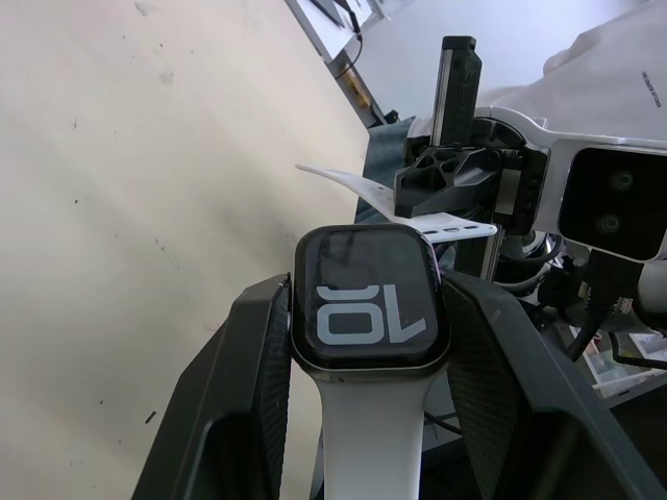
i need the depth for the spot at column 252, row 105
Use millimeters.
About 313 mm.
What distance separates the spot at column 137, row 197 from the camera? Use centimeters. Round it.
About 18 cm.
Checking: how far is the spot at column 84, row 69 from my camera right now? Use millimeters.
About 191 mm.
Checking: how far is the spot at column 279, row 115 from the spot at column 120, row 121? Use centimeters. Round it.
About 17 cm.
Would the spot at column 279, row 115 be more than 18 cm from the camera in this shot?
Yep.
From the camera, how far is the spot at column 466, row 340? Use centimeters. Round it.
About 8 cm.
